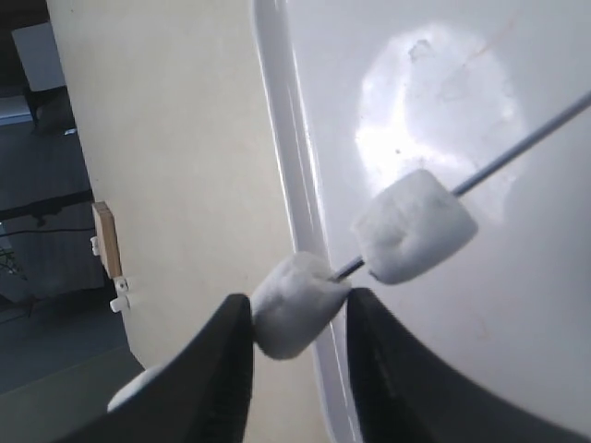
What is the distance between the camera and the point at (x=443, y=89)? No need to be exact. 15 centimeters
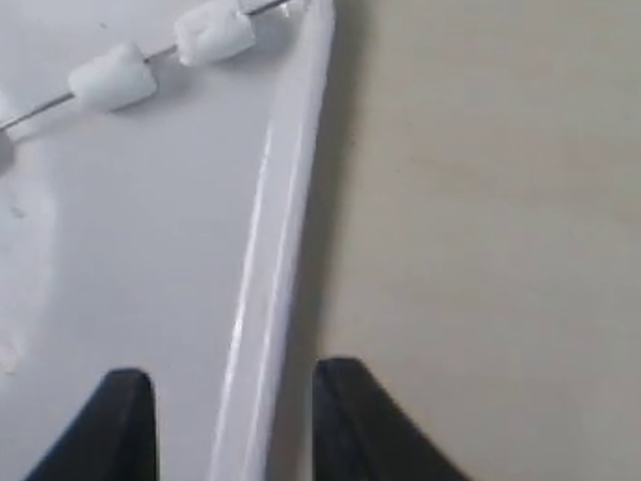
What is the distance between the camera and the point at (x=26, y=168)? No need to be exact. 32 centimeters
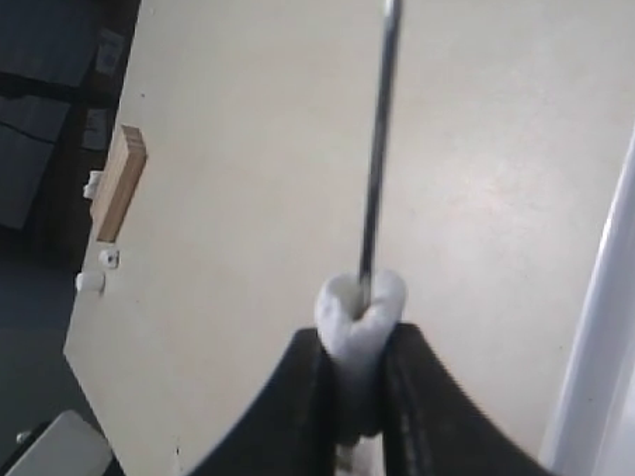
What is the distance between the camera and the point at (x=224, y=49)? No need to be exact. 57 centimeters
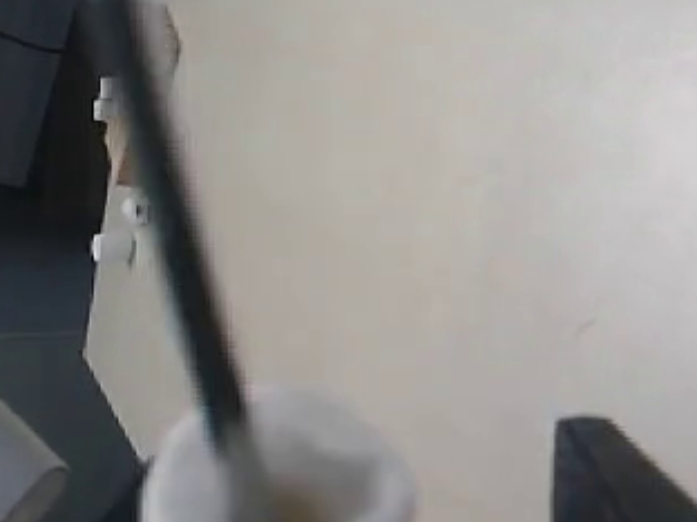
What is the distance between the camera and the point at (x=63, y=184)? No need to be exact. 188 centimeters
